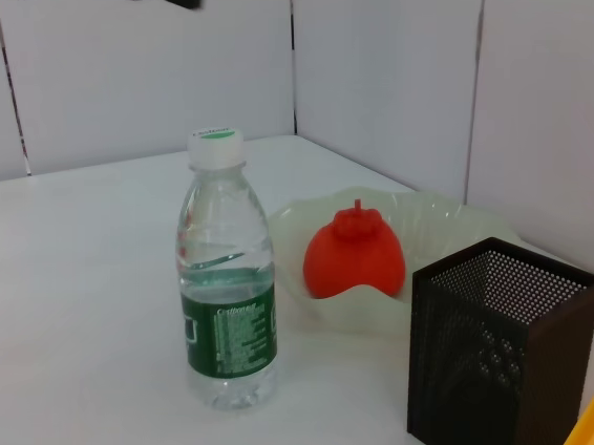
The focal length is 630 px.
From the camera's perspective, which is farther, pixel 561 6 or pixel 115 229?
pixel 115 229

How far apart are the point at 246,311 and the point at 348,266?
0.473 ft

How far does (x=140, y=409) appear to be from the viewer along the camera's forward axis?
418 mm

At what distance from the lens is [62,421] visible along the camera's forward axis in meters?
0.411

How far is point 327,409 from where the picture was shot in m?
0.412

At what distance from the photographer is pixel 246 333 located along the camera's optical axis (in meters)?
0.389

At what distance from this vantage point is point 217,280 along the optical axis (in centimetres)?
37.4

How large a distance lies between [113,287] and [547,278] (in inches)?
14.71

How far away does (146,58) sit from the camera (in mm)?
899

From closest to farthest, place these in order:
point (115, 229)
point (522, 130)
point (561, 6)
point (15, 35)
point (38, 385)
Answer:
point (38, 385) < point (561, 6) < point (522, 130) < point (115, 229) < point (15, 35)

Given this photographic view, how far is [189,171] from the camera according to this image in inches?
34.25

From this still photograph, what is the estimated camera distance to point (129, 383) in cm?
44.4

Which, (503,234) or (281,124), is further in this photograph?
(281,124)

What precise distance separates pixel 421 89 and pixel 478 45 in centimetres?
10.4

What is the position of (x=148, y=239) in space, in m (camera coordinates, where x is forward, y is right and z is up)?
(0.666, -0.154, -0.018)

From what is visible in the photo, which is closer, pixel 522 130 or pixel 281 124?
pixel 522 130

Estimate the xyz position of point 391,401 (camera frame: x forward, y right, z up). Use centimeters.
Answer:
(41.7, 6.2, -11.7)

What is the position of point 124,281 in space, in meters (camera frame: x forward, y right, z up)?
(0.581, -0.156, -0.054)

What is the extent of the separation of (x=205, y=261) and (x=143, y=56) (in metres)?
0.605

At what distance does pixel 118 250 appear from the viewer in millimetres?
643

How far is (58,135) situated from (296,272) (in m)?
0.492

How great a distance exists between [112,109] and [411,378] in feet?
2.212

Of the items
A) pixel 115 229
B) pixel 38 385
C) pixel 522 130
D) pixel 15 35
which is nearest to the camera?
pixel 38 385
